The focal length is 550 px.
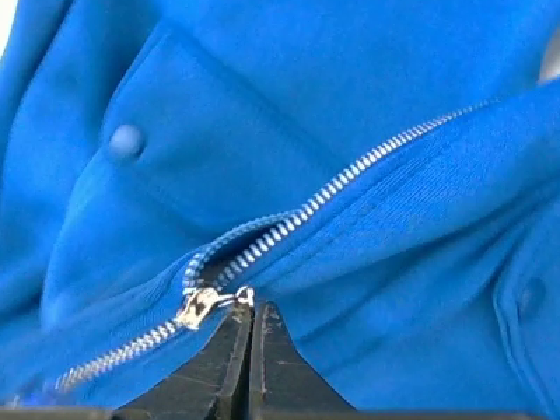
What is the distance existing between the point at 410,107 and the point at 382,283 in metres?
0.08

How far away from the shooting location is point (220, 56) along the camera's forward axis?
25.6 cm

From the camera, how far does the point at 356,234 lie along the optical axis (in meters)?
0.18

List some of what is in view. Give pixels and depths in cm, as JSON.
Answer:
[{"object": "small metal zipper slider", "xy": [199, 308], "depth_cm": 15.3}]

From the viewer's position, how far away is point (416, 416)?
0.03 metres

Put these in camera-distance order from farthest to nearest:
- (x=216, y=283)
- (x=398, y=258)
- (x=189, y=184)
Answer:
1. (x=189, y=184)
2. (x=398, y=258)
3. (x=216, y=283)

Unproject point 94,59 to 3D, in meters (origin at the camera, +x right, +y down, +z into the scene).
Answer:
(-0.091, -0.073, 0.272)

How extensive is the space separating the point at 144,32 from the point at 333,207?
146mm

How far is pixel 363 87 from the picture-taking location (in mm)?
248

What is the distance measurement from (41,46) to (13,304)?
0.484ft

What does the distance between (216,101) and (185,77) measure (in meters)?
0.02

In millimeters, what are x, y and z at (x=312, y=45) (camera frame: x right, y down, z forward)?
(15, -73, 250)

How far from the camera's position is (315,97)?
25.3 cm

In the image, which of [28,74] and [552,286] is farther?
[28,74]

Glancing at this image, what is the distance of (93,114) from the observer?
0.28 meters

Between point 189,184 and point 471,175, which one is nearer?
point 471,175

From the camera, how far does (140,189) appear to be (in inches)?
10.24

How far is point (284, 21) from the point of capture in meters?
0.25
